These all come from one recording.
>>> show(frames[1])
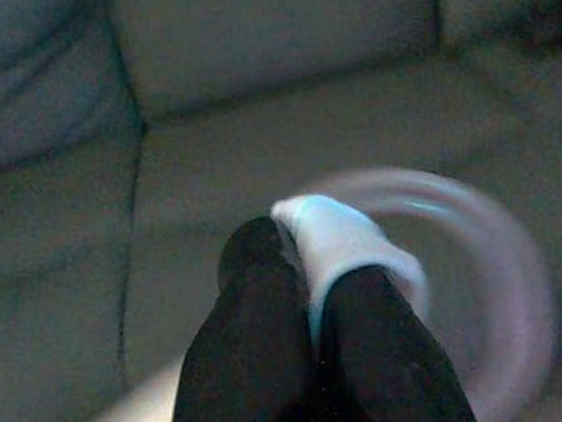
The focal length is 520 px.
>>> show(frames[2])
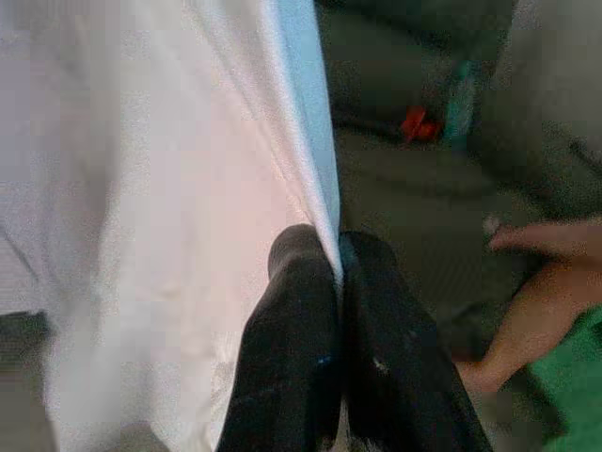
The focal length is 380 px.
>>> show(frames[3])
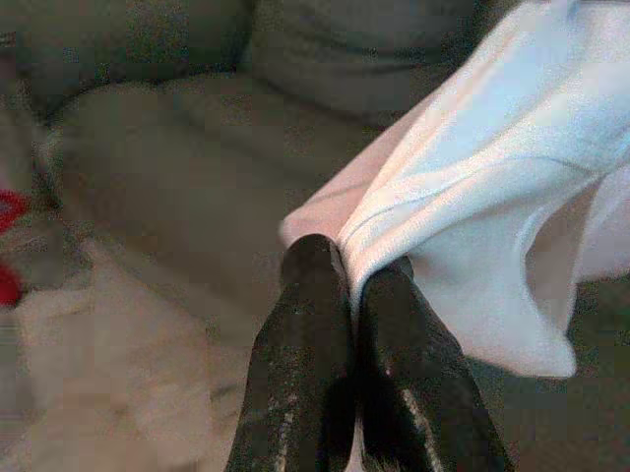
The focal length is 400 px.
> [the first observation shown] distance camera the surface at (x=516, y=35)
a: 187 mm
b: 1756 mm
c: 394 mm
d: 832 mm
d
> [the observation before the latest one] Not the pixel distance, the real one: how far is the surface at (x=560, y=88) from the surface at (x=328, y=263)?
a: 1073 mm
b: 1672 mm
a
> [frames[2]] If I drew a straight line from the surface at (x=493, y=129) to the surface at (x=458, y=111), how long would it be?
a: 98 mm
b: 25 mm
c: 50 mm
a
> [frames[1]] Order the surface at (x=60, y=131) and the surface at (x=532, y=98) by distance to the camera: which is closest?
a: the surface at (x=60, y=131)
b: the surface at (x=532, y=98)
b
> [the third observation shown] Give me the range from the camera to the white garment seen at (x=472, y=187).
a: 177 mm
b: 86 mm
b
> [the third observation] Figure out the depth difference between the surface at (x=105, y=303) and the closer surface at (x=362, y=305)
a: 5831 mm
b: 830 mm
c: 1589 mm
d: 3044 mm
b
